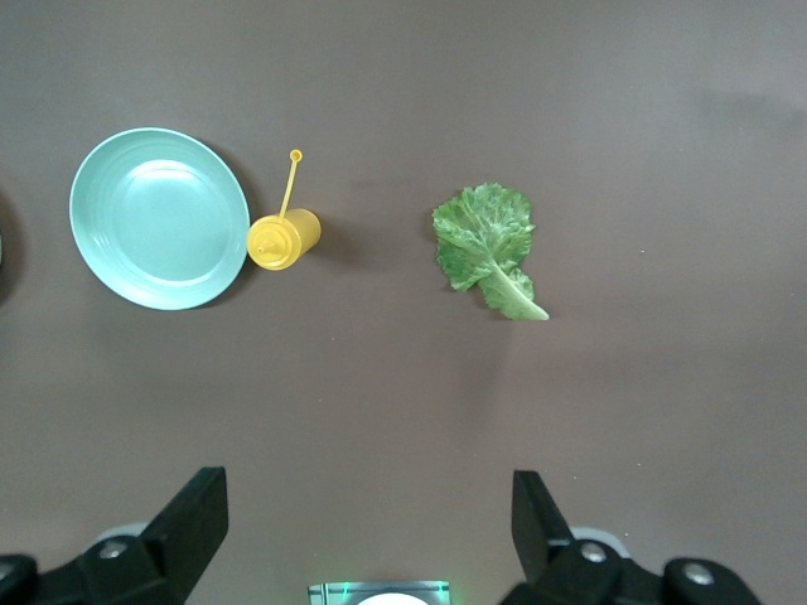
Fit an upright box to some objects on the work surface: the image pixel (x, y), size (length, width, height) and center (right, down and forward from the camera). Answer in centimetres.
1. yellow cup with straw: [276, 242], [9.9, 4.5, 15.8], [-11.3, -9.3, 48.0] cm
2. green lettuce leaf: [483, 233], [15.6, 11.0, 3.1], [9.6, -5.2, 55.4] cm
3. turquoise plate: [156, 214], [19.3, 19.1, 2.4], [-27.1, -9.2, 55.0] cm

